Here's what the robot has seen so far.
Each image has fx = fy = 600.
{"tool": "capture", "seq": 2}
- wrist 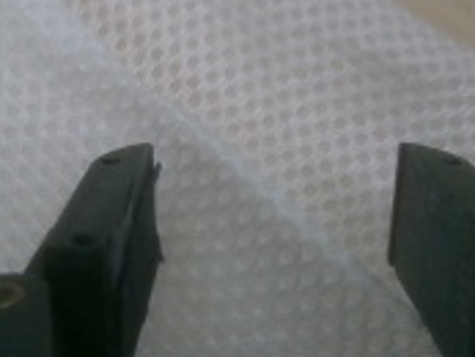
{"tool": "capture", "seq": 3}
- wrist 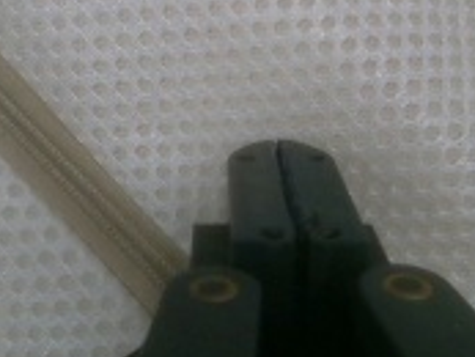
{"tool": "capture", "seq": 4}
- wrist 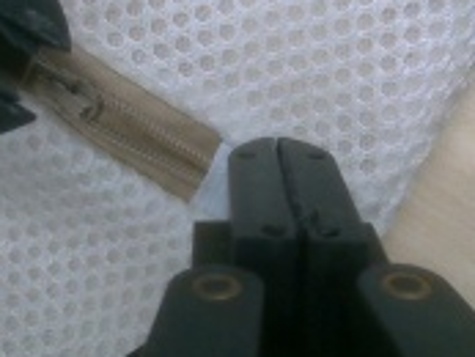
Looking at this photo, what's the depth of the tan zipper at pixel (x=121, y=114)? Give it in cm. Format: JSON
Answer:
{"answer_cm": 11.1}
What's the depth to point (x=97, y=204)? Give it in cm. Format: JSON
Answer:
{"answer_cm": 11.3}
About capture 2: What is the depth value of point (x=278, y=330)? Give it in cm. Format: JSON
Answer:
{"answer_cm": 11.0}
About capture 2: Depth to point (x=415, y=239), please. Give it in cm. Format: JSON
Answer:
{"answer_cm": 9.4}
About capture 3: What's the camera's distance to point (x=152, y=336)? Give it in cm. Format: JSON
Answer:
{"answer_cm": 6.2}
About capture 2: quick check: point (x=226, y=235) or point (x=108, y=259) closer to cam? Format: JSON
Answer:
{"answer": "point (x=108, y=259)"}
